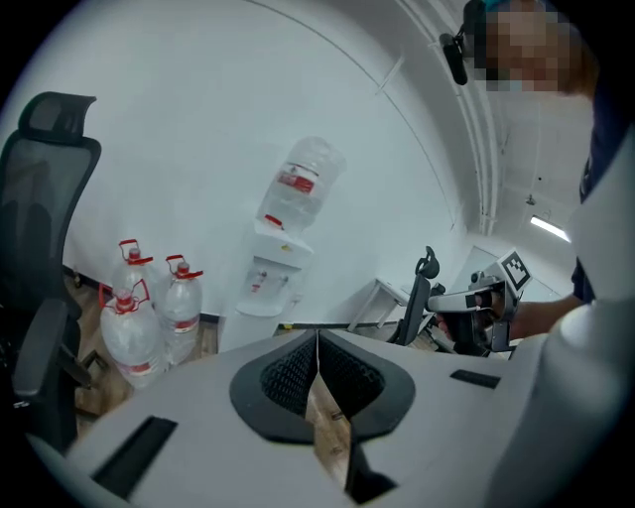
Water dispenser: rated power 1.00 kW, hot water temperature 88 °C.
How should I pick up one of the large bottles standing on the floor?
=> Grip it firmly by its red handle and keep it upright as you lift.
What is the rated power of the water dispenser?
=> The water dispenser's rated power is 1.00 kW.
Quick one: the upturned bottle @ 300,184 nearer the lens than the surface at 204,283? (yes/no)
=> Yes.
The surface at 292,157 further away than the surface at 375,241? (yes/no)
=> No.
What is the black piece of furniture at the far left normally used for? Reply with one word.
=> Sitting
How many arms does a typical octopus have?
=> A typical octopus has eight arms.
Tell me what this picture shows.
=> A wide-angle view of a white-walled room with a water dispenser, large clear bottles on the floor, black office chairs, and a person at the right holding a device.
